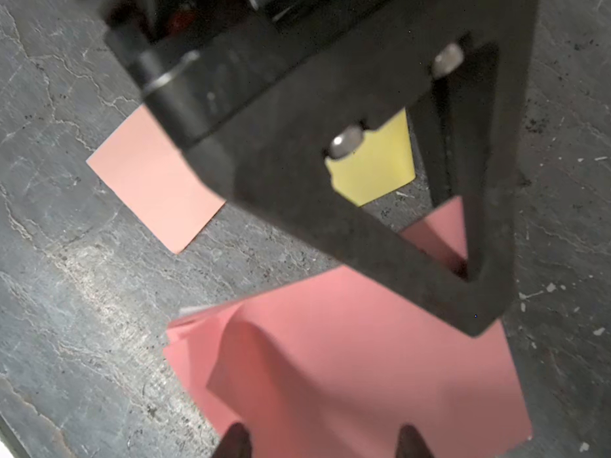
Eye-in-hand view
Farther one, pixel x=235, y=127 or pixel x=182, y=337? Pixel x=182, y=337.
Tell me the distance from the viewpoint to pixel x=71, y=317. About 259 millimeters.
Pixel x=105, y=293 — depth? About 260 millimeters.
